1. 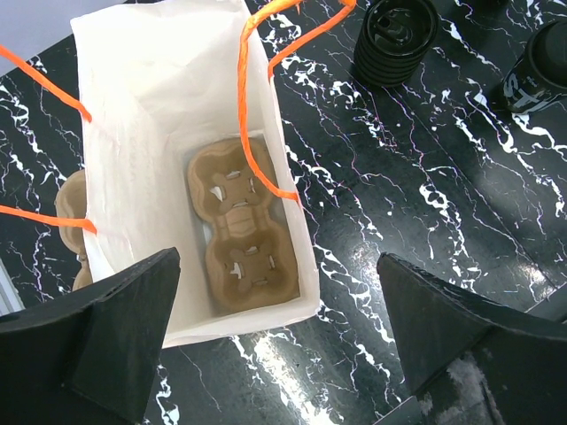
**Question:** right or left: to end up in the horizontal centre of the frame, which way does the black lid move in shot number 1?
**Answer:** Left.

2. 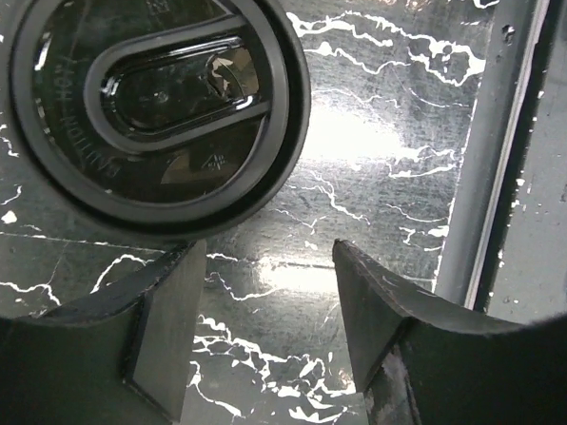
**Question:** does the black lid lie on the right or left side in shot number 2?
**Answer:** Left.

